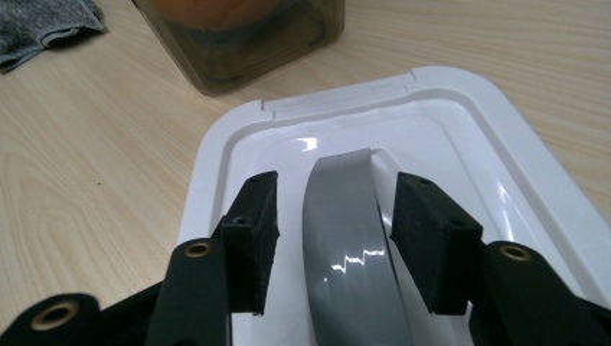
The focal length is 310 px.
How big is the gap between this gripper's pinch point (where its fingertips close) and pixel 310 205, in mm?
13

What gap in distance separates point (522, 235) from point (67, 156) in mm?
272

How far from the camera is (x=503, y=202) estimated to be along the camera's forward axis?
138 mm

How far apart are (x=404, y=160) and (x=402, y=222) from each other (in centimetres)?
7.5

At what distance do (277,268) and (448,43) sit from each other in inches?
7.35

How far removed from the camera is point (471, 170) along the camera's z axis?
5.92 inches

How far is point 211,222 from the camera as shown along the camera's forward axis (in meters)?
0.147

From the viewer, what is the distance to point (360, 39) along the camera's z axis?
0.770 feet

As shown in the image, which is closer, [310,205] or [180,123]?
[310,205]

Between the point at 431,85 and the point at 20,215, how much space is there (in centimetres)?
25.7

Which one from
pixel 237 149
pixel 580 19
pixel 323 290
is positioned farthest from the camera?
pixel 580 19

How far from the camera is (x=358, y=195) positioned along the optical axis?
10.0cm

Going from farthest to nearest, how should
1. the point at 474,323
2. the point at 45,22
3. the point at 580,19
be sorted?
the point at 45,22 → the point at 580,19 → the point at 474,323

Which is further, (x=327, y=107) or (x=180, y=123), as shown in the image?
(x=180, y=123)

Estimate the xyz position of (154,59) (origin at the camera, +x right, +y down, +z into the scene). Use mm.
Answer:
(-133, -100, 274)

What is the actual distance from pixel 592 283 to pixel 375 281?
0.298ft

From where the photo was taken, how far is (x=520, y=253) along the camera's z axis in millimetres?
65

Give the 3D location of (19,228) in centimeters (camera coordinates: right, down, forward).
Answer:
(-16.8, 3.3, 18.3)

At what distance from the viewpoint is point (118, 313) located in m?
0.059

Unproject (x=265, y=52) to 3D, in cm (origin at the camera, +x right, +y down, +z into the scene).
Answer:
(-2.7, -8.2, 21.4)

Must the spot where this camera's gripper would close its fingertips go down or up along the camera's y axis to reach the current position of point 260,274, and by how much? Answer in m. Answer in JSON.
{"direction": "down", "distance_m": 0.017}

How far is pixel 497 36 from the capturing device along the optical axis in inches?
8.21

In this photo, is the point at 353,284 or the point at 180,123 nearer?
the point at 353,284

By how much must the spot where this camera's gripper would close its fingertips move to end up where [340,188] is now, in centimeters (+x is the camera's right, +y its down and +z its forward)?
(0.3, -0.2, -0.9)

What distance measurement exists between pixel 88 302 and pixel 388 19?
0.260 m

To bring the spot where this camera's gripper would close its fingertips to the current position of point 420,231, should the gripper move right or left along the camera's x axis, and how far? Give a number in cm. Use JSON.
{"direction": "right", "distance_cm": 2.1}

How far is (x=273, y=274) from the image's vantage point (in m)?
0.137
